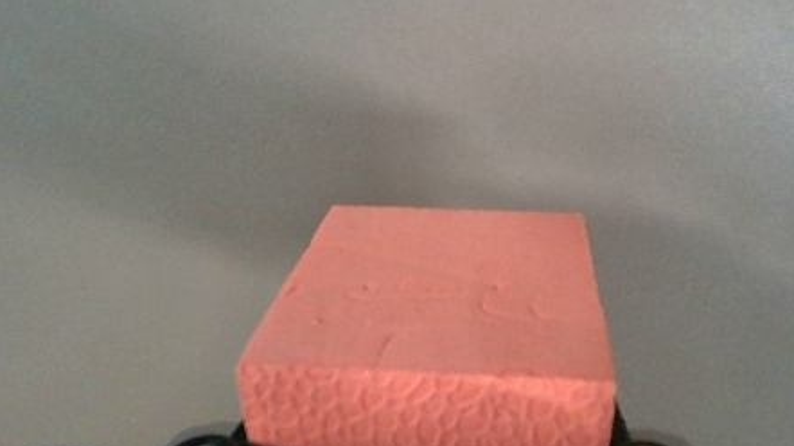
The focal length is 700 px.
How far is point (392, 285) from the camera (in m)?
0.132
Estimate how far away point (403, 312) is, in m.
0.123
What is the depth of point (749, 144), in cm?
23.7
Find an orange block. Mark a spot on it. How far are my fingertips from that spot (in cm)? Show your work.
Where the fingertips would meet: at (445, 411), depth: about 16.4 cm
Orange block: at (430, 373), depth: about 10.7 cm
Ahead = object depth - fingertip depth = 10.7 - 16.4 = -5.7 cm
Right of the fingertips: about 0.1 cm
Down from the fingertips: about -2.8 cm
Distance = sqrt(ahead^2 + right^2 + down^2) = sqrt((-5.7)^2 + 0.1^2 + (-2.8)^2) = 6.4 cm
